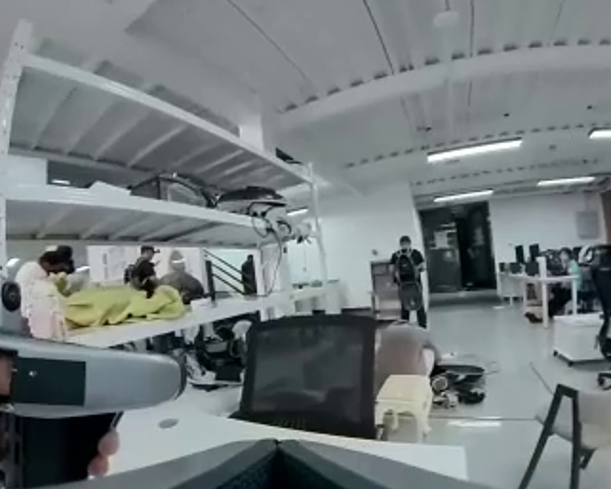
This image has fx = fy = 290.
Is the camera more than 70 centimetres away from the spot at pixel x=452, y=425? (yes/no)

Yes

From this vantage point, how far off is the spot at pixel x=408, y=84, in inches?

100

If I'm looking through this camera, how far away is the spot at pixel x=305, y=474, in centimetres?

8

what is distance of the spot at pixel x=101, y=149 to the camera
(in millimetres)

1237

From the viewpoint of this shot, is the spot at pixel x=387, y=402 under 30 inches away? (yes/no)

No

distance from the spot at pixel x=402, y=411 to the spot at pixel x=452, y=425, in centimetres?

65

